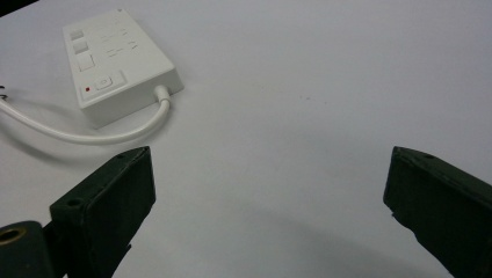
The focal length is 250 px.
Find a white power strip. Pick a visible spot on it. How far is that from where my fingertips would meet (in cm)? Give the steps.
Where the fingertips would meet: at (265, 158), depth ≈ 11.2 cm
White power strip: at (115, 64), depth ≈ 24.0 cm
Ahead = object depth − fingertip depth = 24.0 − 11.2 = 12.8 cm
Right of the fingertips ≈ -13.3 cm
Down from the fingertips ≈ -8.1 cm
Distance = √(ahead² + right² + down²) = √(12.8² + (-13.3)² + (-8.1)²) = 20.2 cm
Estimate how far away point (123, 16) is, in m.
0.325
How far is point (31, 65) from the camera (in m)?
0.321
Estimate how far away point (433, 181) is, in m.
0.072
